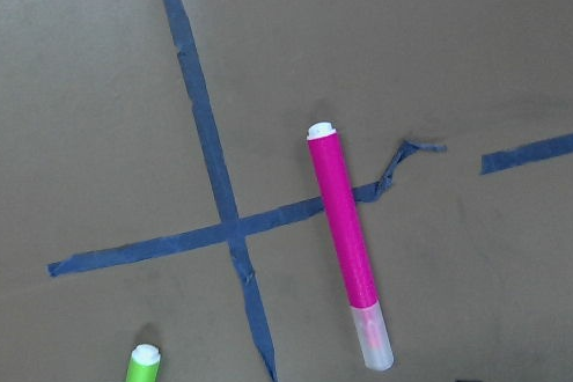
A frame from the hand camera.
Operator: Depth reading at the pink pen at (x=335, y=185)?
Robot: Judging by eye, the pink pen at (x=335, y=185) is 27.4cm from the camera.
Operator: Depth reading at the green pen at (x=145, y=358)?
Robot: Judging by eye, the green pen at (x=145, y=358) is 28.5cm from the camera.
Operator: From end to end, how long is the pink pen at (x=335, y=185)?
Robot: Tip to tip, the pink pen at (x=335, y=185) measures about 13.8cm.
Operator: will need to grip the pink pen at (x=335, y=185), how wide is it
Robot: The width across the pink pen at (x=335, y=185) works out to 1.5cm.
